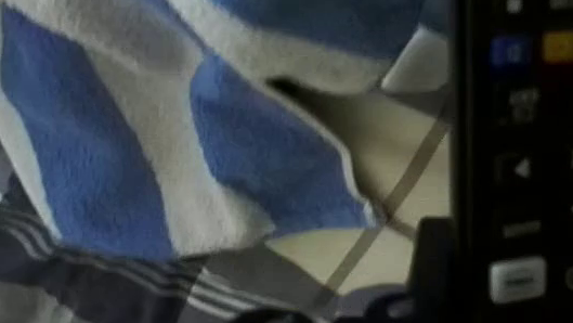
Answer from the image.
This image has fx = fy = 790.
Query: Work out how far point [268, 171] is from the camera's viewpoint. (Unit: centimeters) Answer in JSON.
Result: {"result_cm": 43.6}
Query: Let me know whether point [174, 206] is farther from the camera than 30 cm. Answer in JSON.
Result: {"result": true}
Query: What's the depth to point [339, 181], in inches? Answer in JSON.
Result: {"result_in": 17.5}
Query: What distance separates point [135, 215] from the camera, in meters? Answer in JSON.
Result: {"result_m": 0.484}
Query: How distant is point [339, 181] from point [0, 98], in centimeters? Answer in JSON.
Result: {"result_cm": 20.2}
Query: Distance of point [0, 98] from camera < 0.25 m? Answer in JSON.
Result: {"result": false}
